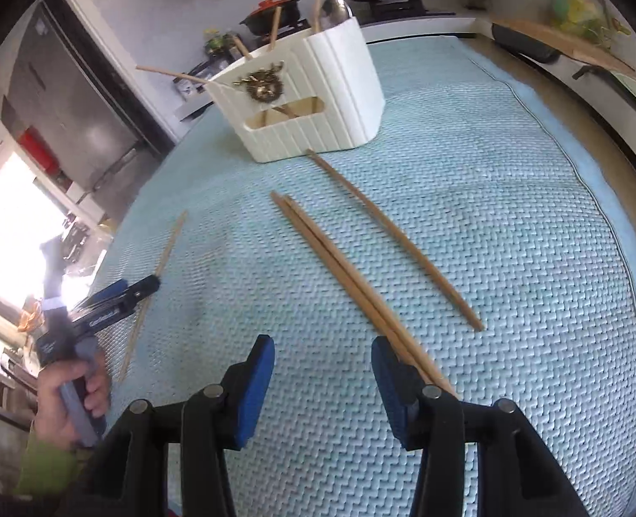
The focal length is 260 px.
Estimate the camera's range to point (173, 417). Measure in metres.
about 0.06m
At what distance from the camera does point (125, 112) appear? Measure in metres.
about 0.67m
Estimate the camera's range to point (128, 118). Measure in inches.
about 27in
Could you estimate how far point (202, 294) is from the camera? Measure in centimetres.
about 21cm
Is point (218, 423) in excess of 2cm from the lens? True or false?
true
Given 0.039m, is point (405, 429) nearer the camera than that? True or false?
false
